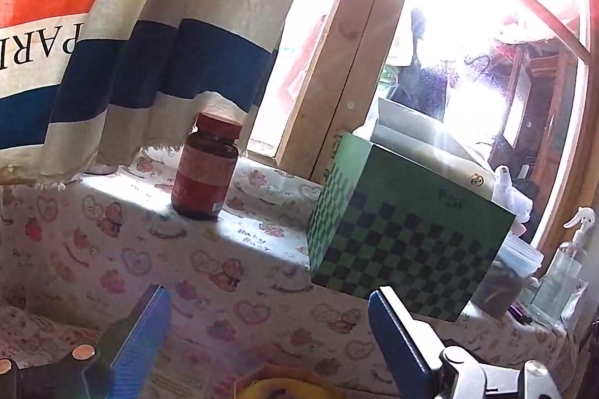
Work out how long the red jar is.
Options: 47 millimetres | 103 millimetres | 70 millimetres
103 millimetres
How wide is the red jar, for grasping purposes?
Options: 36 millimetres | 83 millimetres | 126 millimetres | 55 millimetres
55 millimetres
